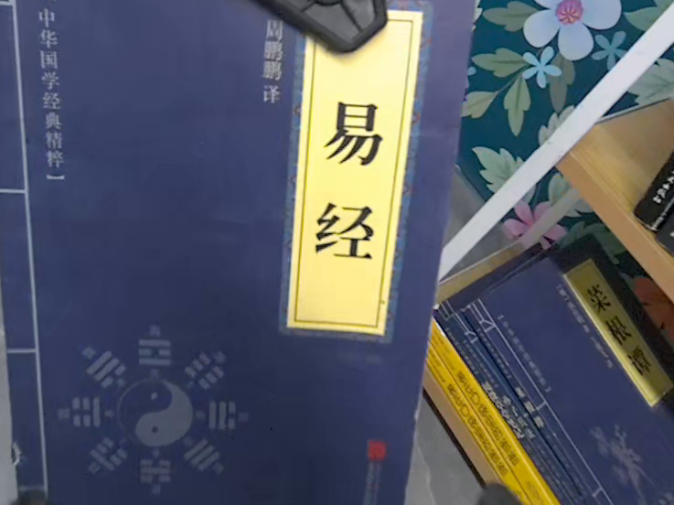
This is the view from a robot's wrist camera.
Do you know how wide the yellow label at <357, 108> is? 31 millimeters
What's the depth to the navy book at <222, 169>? 175 millimeters
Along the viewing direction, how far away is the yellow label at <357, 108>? 170 millimeters
